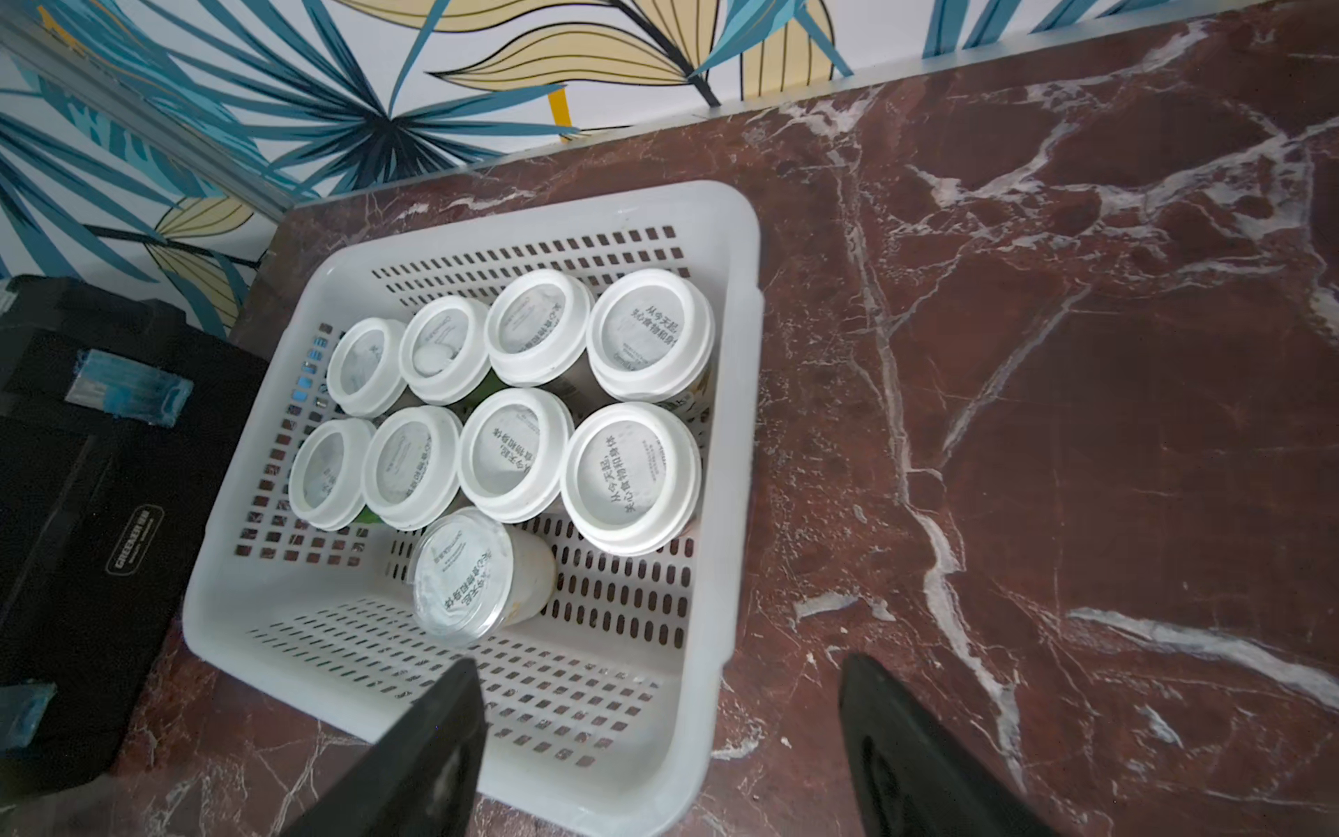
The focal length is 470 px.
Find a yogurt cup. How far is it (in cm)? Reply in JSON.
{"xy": [485, 570], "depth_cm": 26.8}
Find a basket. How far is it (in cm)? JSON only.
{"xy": [602, 678], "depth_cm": 24.9}
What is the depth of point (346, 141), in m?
0.558
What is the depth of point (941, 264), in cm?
28.7
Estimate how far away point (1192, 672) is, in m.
0.195
